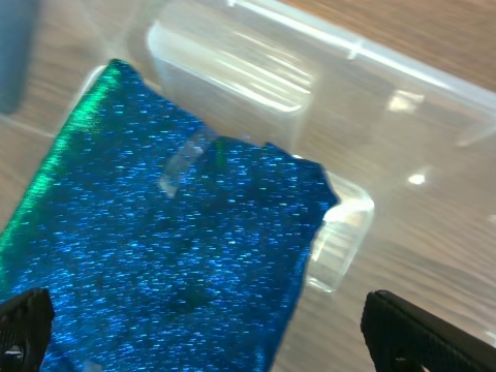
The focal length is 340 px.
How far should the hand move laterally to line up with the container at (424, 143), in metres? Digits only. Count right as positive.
+0.16
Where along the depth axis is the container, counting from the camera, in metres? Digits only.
0.24
